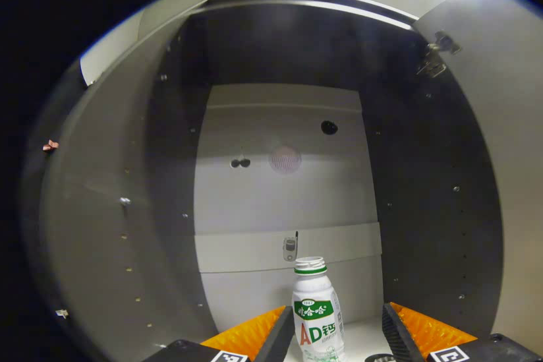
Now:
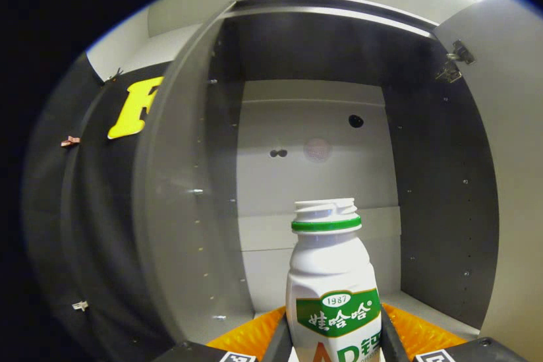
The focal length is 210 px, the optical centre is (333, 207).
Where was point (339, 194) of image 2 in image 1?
[309, 208]
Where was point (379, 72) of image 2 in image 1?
[355, 73]
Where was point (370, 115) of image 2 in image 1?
[345, 121]
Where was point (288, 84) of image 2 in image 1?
[257, 88]
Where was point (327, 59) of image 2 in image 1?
[298, 58]
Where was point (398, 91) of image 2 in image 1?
[376, 93]
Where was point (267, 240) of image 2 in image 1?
[226, 261]
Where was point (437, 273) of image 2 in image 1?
[425, 299]
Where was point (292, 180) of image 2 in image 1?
[254, 193]
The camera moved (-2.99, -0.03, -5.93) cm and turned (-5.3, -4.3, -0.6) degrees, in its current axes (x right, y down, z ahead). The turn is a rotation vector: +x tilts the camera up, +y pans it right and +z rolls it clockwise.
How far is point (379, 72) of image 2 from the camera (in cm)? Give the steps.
In image 1: (355, 73)
Lens distortion: too large to triangulate
Depth by eye ≈ 39.8 cm
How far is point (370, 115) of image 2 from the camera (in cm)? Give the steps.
In image 1: (345, 121)
Lens distortion: too large to triangulate
Depth by eye ≈ 48.1 cm
